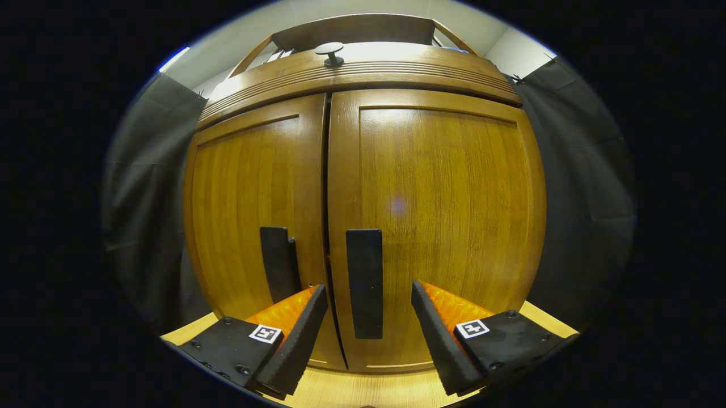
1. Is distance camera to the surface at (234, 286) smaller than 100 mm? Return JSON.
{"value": false}
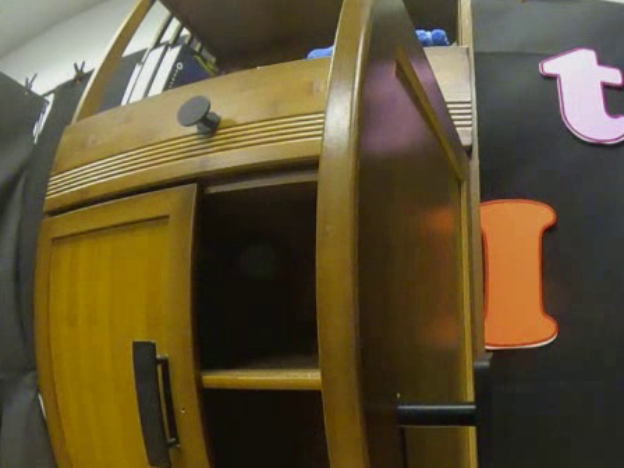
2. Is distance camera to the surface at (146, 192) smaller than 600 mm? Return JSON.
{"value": true}
